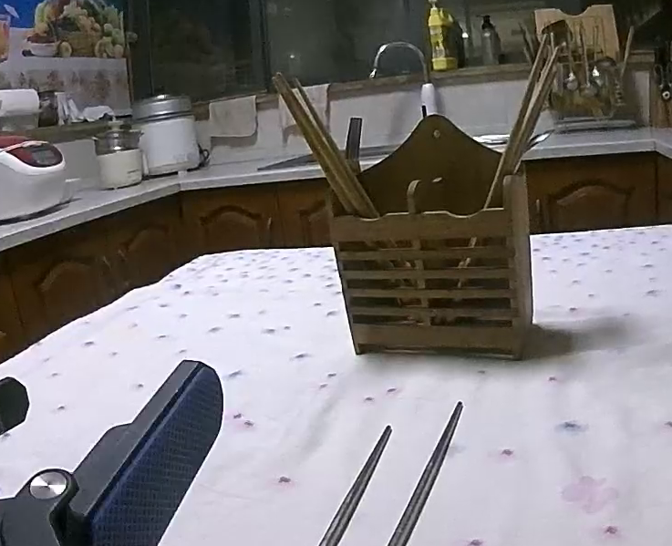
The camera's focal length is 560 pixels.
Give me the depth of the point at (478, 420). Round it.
13 in.
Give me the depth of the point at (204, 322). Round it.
23 in.
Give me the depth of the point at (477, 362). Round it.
16 in.
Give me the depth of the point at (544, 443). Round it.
12 in.
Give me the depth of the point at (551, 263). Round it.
24 in.
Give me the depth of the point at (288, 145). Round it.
85 in.
